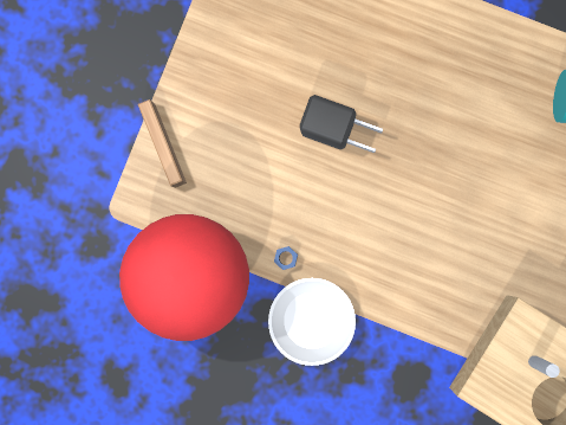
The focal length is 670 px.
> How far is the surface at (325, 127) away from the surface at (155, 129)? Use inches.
4
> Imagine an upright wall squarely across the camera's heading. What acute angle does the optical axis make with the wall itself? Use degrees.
6
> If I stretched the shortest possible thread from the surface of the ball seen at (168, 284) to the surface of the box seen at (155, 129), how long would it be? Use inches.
1
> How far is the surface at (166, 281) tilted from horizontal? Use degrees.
6
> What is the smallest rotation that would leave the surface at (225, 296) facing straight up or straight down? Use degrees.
52
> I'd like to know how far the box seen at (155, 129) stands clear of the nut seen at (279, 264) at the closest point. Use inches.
3
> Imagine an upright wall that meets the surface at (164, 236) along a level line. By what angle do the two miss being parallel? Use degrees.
49
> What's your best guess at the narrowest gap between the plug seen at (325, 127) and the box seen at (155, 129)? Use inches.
3
